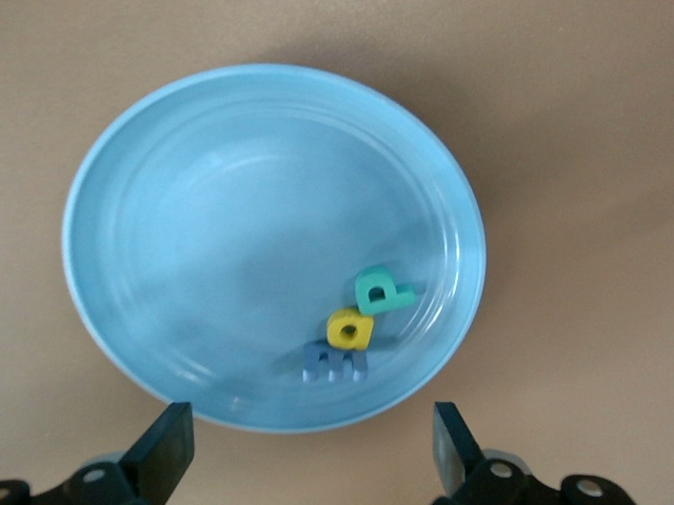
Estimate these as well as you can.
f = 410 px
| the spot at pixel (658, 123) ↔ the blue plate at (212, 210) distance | 21.7 centimetres |
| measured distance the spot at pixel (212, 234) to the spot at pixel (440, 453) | 14.0 centimetres |
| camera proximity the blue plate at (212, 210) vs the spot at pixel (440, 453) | The spot at pixel (440, 453) |
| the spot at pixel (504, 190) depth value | 20.3 centimetres |
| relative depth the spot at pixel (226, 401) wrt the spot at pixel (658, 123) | 4.3 centimetres |
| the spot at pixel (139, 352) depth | 21.5 centimetres |
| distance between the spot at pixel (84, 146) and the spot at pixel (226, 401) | 15.2 centimetres |
